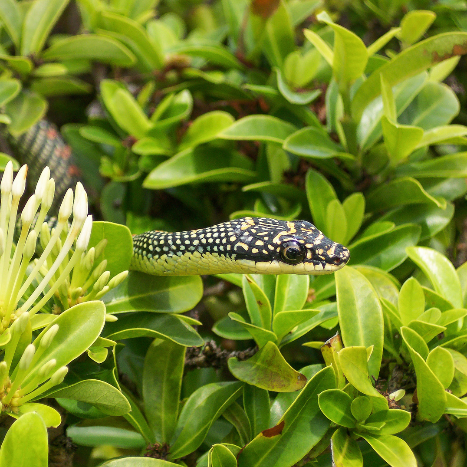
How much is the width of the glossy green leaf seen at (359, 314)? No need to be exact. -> 1 cm
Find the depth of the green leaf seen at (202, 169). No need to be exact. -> 23 cm
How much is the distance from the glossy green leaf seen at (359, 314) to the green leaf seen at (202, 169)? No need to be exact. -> 8 cm
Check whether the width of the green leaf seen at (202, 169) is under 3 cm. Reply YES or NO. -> YES
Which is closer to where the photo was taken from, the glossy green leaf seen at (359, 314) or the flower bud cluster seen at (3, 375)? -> the flower bud cluster
